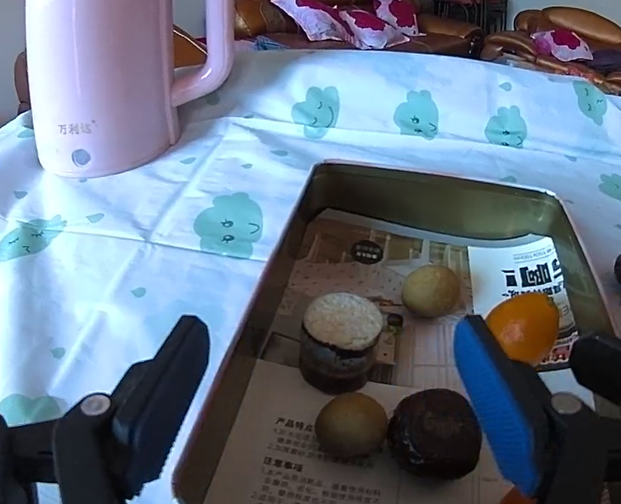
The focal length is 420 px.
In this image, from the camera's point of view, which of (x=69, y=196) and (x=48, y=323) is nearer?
(x=48, y=323)

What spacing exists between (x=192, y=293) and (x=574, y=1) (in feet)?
14.361

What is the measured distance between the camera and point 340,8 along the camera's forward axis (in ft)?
7.370

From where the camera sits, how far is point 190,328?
102 millimetres

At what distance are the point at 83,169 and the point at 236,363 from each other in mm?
250

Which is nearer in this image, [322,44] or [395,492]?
[395,492]

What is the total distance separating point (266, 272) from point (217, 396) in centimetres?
5.5

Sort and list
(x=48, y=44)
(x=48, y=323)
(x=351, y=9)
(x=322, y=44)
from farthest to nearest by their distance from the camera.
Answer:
(x=351, y=9) → (x=322, y=44) → (x=48, y=44) → (x=48, y=323)

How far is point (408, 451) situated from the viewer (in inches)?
4.96

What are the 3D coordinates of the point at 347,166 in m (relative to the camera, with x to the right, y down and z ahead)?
(0.022, -0.050, 0.237)

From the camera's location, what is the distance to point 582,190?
302 mm

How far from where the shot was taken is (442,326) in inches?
7.77

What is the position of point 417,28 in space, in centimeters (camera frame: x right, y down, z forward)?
(79.7, -167.3, 269.8)

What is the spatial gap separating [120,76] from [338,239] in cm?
21.4

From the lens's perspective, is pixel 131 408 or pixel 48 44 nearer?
pixel 131 408

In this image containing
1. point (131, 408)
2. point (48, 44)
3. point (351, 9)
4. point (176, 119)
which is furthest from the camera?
point (351, 9)

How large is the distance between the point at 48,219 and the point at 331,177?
209 millimetres

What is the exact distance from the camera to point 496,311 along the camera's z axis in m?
0.167

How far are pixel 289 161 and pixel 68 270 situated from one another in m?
0.185

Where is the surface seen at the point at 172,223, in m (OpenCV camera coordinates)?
(-0.090, -0.018, 0.260)

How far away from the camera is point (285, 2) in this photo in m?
2.041

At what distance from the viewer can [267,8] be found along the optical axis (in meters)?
2.031

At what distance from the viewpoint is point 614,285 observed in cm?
21.2
